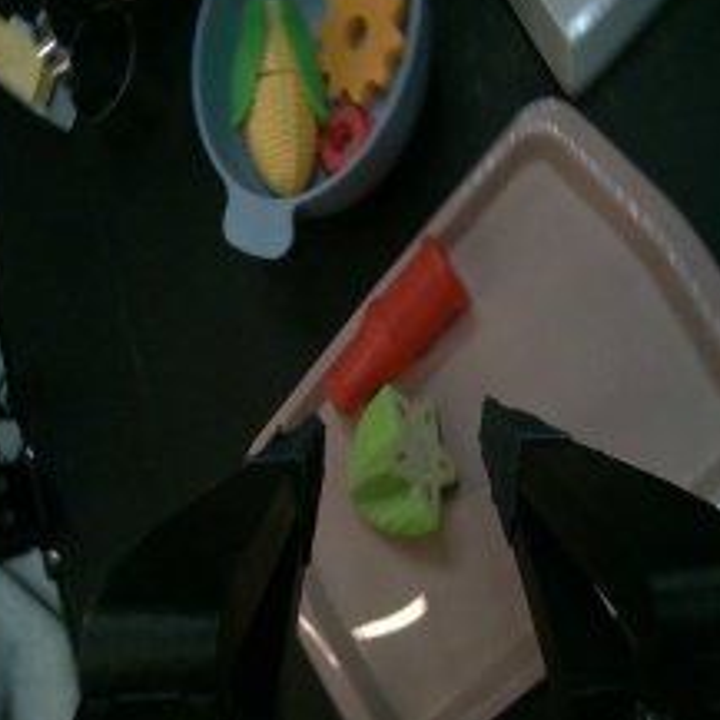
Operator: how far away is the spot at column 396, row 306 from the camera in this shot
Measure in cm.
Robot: ~23cm
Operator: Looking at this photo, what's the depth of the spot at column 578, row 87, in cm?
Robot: ~23cm
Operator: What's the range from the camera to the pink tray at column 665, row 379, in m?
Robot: ~0.21m
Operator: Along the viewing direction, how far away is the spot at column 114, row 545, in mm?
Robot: ~307mm
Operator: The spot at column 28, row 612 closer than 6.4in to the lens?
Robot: no
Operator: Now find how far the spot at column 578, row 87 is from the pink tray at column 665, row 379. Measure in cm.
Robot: ~10cm
